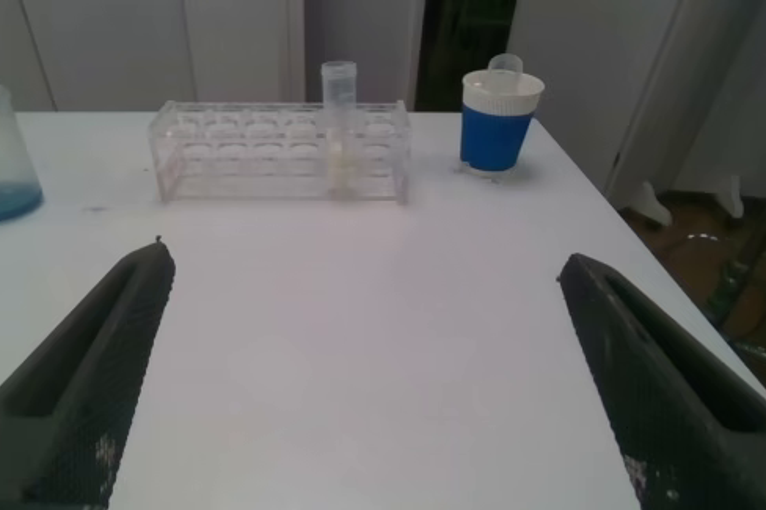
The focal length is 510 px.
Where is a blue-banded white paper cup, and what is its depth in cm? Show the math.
Position in the image: (496, 112)
Edges: (499, 169), (504, 70)
Size in the image = sqrt((504 - 499)^2 + (169 - 70)^2) = 99 px
Physical size: about 9.5 cm
Depth = focal length * physical size / size in the image = 510 * 9.5 / 99 = 48.9 cm
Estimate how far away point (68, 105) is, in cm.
141.0
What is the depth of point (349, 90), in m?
0.465
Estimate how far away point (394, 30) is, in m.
1.147
